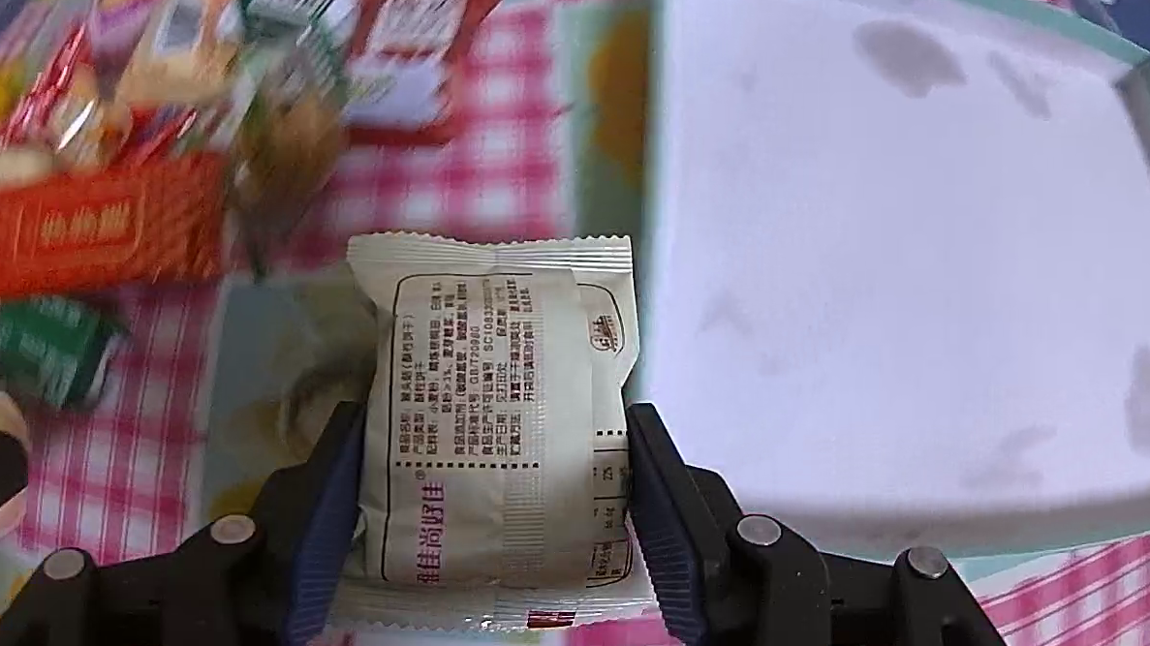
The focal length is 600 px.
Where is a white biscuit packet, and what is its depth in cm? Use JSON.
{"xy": [496, 440], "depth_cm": 10.4}
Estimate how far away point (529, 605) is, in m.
0.10
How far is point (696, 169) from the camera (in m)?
0.20
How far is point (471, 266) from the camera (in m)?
0.13
